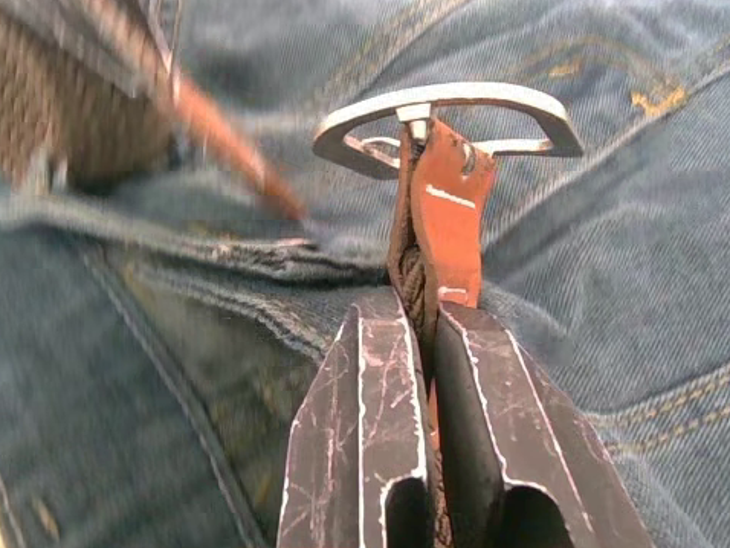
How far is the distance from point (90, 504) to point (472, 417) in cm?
9.6

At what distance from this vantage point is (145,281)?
15.0cm

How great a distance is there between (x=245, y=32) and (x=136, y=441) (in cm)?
14.0

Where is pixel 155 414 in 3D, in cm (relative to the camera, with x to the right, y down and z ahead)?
(-4.7, 3.1, 13.6)

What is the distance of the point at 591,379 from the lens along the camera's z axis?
0.479ft

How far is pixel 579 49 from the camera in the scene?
0.19 m

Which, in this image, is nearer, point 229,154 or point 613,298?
point 229,154

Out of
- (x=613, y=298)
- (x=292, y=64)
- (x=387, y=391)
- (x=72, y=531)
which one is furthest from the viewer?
(x=292, y=64)

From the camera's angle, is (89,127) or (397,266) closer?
(397,266)

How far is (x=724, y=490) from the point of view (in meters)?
0.14

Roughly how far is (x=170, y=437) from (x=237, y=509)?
2.1cm

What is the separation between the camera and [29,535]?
128 mm

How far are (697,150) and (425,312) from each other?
12.5 cm

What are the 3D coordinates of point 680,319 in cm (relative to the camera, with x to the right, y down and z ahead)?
(8.1, 1.2, 15.3)

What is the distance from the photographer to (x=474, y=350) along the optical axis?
0.256 ft

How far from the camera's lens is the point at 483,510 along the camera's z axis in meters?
0.07

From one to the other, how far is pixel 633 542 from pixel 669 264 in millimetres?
119

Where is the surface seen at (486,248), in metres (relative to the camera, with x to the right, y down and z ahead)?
(0.033, -0.007, 0.161)

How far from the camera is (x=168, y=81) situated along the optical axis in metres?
0.14

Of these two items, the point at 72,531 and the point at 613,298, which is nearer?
the point at 72,531

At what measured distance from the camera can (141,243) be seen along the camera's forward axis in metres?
0.15

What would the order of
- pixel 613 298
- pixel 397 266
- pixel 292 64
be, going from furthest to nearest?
pixel 292 64
pixel 613 298
pixel 397 266
